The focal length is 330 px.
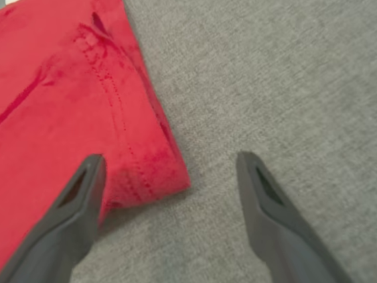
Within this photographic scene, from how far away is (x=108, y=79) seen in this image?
14.7 cm

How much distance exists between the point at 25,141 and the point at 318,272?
140mm

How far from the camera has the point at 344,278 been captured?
68mm

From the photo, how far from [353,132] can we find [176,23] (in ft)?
0.314

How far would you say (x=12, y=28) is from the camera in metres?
0.224

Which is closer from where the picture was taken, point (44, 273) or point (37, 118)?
point (44, 273)

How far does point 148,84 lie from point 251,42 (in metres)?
0.046

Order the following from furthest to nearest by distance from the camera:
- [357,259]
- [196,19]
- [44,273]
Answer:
[196,19], [357,259], [44,273]

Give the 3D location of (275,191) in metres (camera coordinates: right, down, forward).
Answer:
(0.023, 0.013, 0.090)

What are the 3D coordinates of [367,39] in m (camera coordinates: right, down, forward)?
(0.062, -0.035, 0.119)

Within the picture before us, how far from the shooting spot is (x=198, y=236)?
11.2cm

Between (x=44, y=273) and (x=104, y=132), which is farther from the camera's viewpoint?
(x=104, y=132)

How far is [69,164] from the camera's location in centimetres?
13.9

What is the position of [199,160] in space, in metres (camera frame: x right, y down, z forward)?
(0.004, 0.007, 0.123)

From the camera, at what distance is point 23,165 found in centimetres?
14.9

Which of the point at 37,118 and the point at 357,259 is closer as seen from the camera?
the point at 357,259

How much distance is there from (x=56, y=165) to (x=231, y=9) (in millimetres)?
105

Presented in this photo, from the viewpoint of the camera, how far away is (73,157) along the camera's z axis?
0.457 ft

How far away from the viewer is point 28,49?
19.9 cm

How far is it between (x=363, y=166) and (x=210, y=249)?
0.054 metres

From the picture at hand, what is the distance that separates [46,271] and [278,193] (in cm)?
6.0

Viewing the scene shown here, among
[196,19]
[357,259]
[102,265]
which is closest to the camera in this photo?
[357,259]

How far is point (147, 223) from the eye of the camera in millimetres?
121
